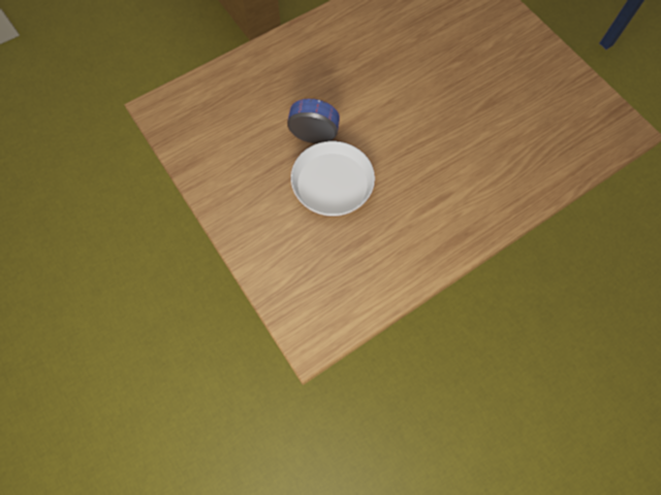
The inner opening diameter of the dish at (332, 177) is 13.2 cm.
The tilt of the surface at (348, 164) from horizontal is 1 degree.
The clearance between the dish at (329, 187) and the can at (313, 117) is 0.7 cm.
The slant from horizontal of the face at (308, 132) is 90 degrees.
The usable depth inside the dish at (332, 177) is 2.1 cm.
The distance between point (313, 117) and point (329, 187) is 11.6 cm.
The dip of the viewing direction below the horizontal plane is 68 degrees.
